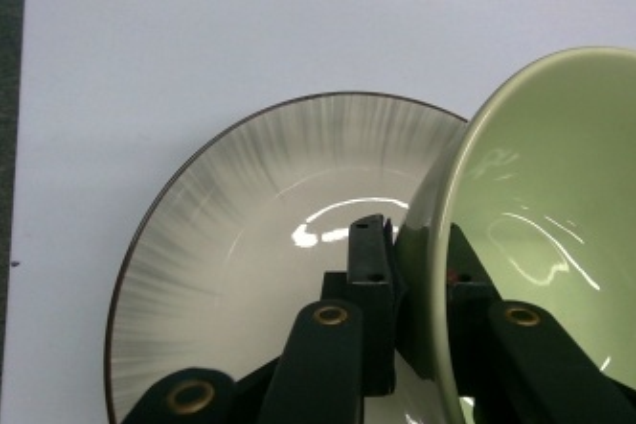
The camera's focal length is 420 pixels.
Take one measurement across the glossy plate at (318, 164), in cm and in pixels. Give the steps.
Actual span ≈ 13.8 cm
Opposite edges: (108, 396), (380, 94)
Apparent span = √((380 − 108)² + (396 − 94)²) = 406 px
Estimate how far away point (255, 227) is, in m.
0.159
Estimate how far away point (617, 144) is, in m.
0.145
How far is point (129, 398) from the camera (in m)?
0.120
